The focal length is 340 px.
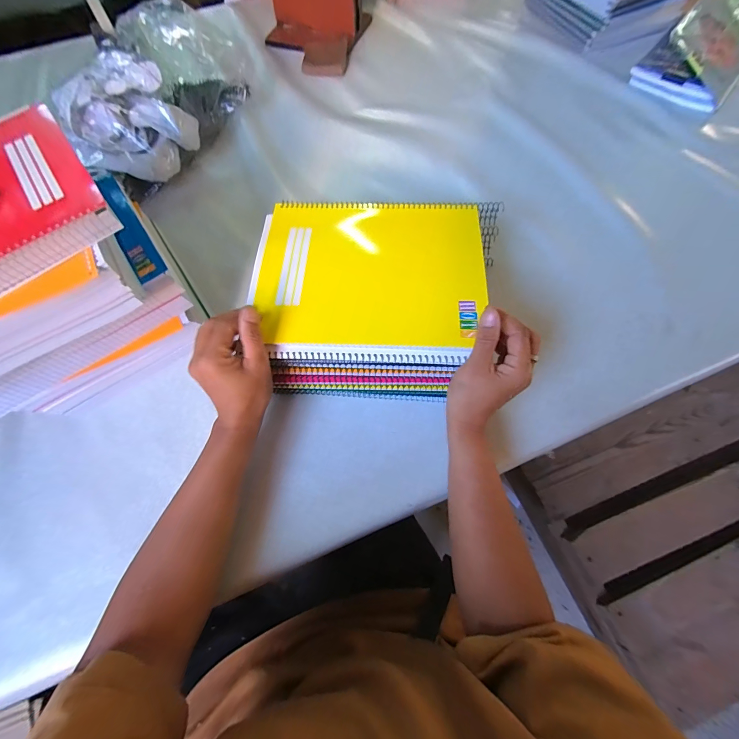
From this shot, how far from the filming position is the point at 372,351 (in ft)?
1.12

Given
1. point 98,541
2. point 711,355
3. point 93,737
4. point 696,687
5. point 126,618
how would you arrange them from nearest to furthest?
point 93,737 → point 126,618 → point 98,541 → point 711,355 → point 696,687

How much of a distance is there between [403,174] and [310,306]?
378 millimetres

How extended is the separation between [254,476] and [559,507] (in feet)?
2.92

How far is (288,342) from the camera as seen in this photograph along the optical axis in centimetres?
35.1

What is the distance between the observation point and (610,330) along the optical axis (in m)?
0.44

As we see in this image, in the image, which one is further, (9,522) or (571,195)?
(571,195)

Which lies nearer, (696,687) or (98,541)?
(98,541)

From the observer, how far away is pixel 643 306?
1.487 ft

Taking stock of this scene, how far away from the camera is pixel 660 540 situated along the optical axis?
2.875 ft

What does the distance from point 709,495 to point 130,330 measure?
1356mm

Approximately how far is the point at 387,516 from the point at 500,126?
0.71 m

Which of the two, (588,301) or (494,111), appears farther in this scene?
(494,111)

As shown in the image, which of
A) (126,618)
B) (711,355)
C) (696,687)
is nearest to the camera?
(126,618)

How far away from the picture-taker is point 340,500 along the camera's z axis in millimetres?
373

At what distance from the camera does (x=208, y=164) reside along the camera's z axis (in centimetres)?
59.3

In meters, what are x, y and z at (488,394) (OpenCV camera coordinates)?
(0.111, 0.023, 0.318)

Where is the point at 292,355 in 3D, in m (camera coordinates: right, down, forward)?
(-0.078, -0.015, 0.349)

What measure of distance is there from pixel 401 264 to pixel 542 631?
1.194 ft

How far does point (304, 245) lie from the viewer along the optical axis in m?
0.40

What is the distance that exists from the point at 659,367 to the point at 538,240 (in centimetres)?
23.5

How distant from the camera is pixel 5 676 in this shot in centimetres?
31.6

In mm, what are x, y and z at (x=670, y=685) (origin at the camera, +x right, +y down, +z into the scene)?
(664, 698, 757)
